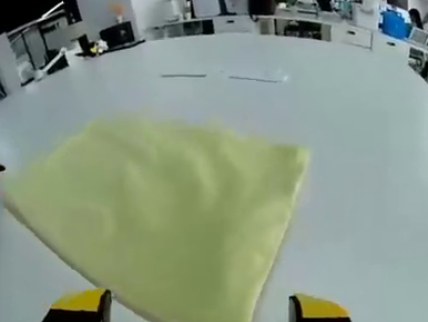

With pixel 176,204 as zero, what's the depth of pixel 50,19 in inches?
roughly 150.0 in
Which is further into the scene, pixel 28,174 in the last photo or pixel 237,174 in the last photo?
pixel 28,174 in the last photo
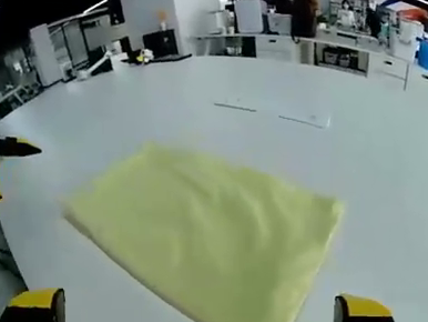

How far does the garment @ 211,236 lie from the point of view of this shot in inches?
roughly 10.6 in
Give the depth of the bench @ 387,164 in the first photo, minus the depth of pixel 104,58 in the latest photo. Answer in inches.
-42.2 in
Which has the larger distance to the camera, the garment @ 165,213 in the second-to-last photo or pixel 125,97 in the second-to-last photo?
pixel 125,97 in the second-to-last photo
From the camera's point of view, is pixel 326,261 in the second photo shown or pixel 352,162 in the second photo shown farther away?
pixel 352,162 in the second photo shown
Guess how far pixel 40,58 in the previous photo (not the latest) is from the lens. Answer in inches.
roughly 167.4 in
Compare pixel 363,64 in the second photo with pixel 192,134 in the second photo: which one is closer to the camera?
pixel 192,134 in the second photo
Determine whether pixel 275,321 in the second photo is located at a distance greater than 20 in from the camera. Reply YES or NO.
NO
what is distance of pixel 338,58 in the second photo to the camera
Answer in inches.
roughly 158.3 in
